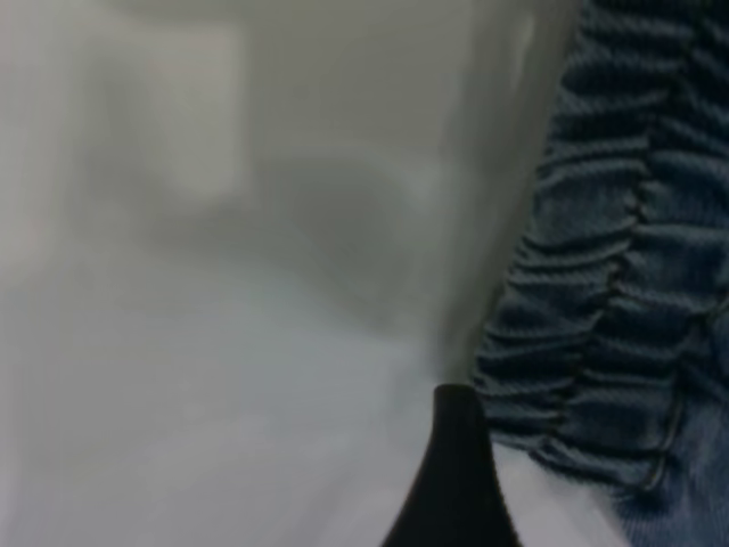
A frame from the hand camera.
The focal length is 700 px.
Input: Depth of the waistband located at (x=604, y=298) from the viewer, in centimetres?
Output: 12
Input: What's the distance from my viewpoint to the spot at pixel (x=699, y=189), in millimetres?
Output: 119
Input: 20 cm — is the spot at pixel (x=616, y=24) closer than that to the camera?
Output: Yep
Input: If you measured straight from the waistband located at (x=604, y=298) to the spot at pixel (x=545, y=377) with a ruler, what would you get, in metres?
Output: 0.02
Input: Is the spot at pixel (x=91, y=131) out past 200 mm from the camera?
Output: Nope
